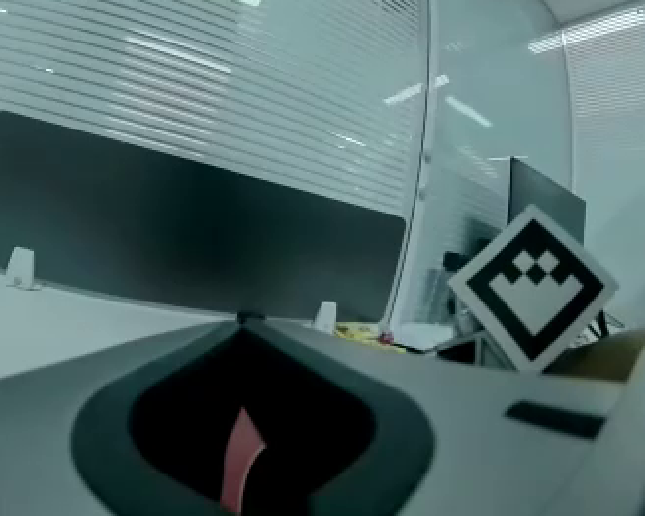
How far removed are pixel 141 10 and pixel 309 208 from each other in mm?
470

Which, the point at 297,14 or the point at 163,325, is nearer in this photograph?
the point at 163,325

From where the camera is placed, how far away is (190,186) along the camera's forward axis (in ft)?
1.35

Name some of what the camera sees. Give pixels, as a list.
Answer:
- mat (242,457)

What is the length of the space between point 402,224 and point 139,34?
2.117ft

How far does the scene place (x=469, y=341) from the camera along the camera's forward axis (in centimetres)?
15.4

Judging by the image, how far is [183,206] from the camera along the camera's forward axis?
41.4cm

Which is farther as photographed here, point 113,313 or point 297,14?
point 297,14

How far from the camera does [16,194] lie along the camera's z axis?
274 millimetres

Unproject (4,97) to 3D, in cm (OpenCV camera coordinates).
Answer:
(-47.2, -21.8, 23.9)

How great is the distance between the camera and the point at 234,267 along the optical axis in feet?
1.59

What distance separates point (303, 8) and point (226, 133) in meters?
0.33

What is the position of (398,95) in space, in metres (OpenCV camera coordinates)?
(0.201, -0.375, 0.660)

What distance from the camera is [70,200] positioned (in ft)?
1.05

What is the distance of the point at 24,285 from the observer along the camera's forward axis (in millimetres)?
300

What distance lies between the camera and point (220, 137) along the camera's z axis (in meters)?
0.45

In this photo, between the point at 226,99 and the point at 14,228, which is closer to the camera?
the point at 14,228

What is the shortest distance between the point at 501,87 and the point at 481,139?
27.3cm
